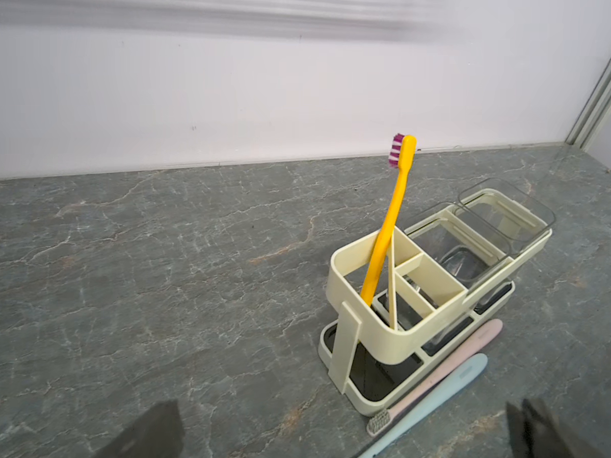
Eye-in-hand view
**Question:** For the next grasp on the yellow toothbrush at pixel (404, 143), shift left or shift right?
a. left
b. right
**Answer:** b.

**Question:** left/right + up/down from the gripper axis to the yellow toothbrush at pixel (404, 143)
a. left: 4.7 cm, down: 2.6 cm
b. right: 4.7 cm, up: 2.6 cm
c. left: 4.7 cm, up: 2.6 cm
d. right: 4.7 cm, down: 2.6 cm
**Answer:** b.

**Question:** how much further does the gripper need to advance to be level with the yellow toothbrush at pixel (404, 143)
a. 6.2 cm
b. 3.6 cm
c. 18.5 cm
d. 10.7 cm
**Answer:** c.

